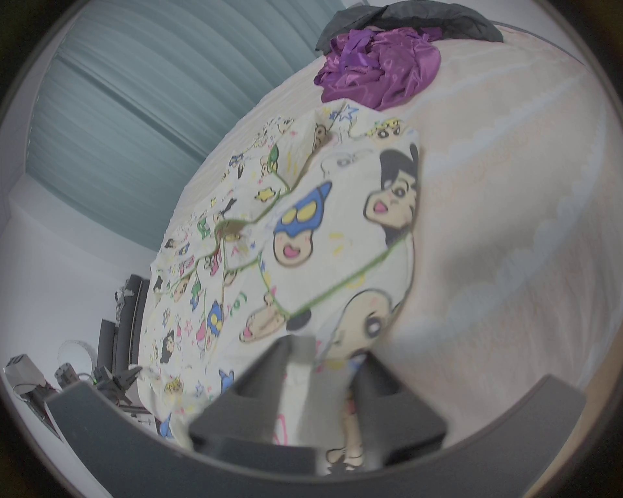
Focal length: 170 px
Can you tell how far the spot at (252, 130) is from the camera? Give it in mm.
432 mm
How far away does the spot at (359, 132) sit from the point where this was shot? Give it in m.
0.137 m
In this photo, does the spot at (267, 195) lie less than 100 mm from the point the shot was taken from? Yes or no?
No
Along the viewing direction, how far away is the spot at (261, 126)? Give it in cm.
39.0 cm
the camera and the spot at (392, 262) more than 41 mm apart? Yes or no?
Yes
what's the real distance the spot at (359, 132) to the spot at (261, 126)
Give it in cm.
38.5 cm
